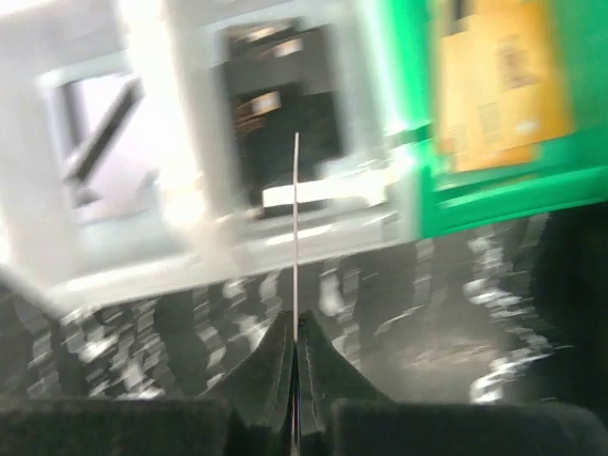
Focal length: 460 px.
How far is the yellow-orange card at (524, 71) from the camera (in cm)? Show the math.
Physical span ~ 4.9 cm
Opposite edges: (480, 82), (559, 64)
Apparent span = sqrt((559 - 480)**2 + (82 - 64)**2) = 81 px
Depth = focal length * physical span / apparent span = 460 * 4.9 / 81 = 27.8 cm
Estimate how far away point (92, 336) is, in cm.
34.5
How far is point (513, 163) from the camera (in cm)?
29.3
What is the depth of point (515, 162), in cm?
29.3
